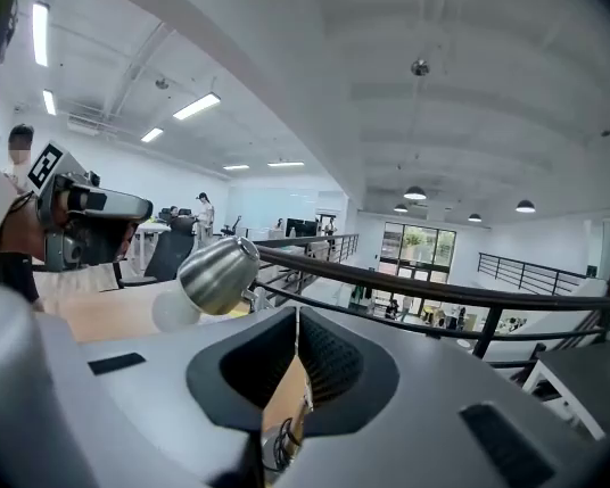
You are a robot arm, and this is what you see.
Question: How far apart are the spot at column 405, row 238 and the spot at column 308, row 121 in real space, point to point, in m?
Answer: 7.38

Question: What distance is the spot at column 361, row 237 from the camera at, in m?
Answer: 7.76

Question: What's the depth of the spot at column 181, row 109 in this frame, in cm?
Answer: 203

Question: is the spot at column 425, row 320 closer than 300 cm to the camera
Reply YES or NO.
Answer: NO

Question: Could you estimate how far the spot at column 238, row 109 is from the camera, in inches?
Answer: 128

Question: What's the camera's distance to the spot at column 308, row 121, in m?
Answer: 1.54

